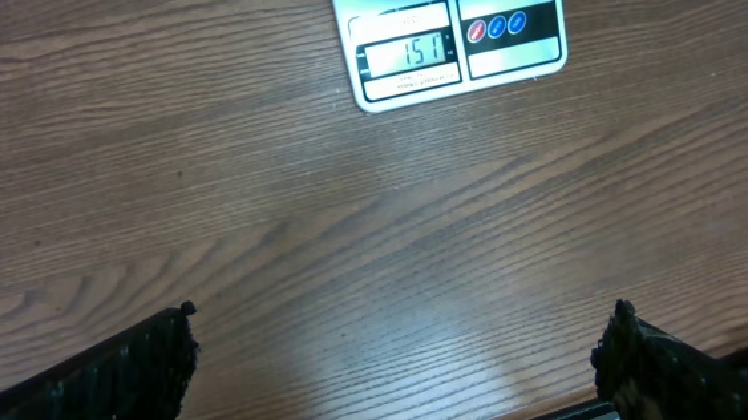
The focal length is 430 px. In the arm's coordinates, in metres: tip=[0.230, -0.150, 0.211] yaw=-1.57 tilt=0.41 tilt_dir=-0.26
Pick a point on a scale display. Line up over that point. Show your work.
Scale display: pixel (417, 52)
Going straight down, the gripper lands at: (369, 209)
Error right in the image ~ 0.031 m
Error up in the image ~ 0.109 m
Image right, in the arm's axes = (cos(yaw), sin(yaw)) = (cos(-1.57), sin(-1.57)) = (0.001, -1.000)
Image up, in the arm's axes = (-sin(yaw), cos(yaw)) = (1.000, 0.001)
Move = error right * image right + error up * image up = 0.031 * (0.001, -1.000) + 0.109 * (1.000, 0.001) = (0.109, -0.031) m
Target = tip + move = (0.230, -0.150) + (0.109, -0.031) = (0.339, -0.181) m
Distance to move = sqrt(0.109**2 + (-0.031)**2) = 0.113 m
Lined up before the move (within 0.02 m)? 0.113 >= 0.02, so no
